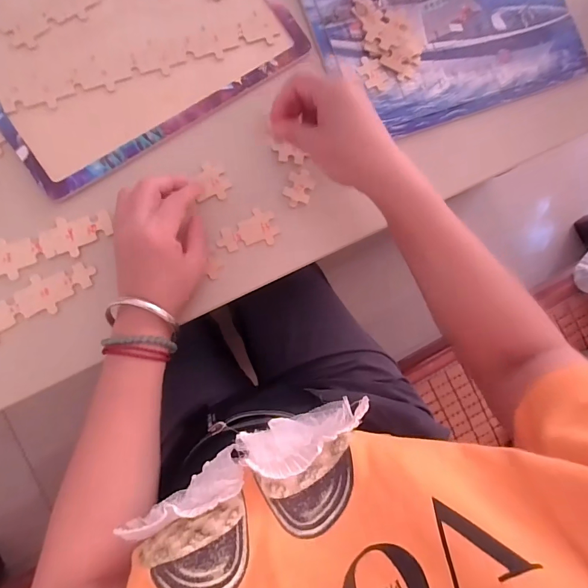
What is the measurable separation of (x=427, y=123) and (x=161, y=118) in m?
0.271

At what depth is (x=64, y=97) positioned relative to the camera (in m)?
0.358

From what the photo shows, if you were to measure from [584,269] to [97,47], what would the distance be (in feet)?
2.384

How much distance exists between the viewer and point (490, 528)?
0.171 meters

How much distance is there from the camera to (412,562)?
0.175 metres

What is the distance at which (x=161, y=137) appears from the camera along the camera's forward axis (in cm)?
36.7

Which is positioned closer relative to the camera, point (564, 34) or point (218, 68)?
point (218, 68)

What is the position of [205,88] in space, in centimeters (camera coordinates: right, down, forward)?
(-8.7, -20.0, 37.3)

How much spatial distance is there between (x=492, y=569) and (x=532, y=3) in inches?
21.73

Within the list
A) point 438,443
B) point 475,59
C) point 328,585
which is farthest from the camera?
point 475,59

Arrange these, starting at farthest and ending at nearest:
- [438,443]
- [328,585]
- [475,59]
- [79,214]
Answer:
[475,59], [79,214], [438,443], [328,585]

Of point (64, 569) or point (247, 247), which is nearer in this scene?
point (64, 569)

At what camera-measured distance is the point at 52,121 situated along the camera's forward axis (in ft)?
1.159

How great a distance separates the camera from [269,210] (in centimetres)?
38.0

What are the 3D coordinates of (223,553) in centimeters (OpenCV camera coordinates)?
(-3.9, 14.1, 20.9)

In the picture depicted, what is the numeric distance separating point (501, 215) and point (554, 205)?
0.148m

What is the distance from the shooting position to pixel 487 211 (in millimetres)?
983

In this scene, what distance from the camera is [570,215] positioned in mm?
1025

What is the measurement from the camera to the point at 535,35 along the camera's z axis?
1.391 ft

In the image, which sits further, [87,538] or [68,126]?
[68,126]

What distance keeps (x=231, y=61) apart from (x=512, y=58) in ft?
1.001

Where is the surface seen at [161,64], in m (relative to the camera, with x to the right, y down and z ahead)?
(-0.129, -0.223, 0.371)

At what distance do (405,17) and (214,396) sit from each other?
0.448 meters
